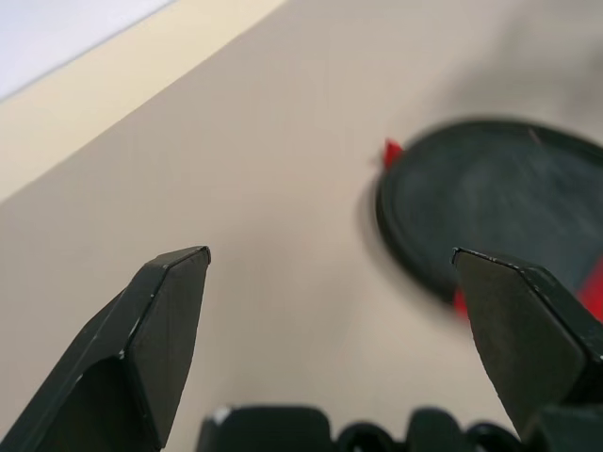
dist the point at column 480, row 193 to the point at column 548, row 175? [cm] Approx. 5.1 cm.
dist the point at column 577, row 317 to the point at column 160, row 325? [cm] Approx. 7.5 cm.
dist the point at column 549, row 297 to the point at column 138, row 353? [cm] Approx. 7.5 cm.
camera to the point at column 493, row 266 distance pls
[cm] Approx. 8.5 cm.
